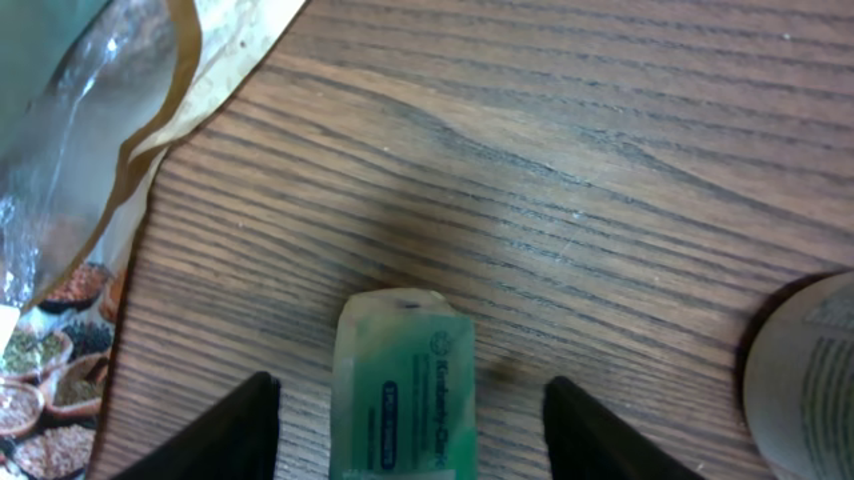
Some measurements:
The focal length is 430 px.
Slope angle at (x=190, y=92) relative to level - 75°
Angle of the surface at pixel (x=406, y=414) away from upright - 80°
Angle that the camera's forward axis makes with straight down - 3°
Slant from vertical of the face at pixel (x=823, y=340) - 4°
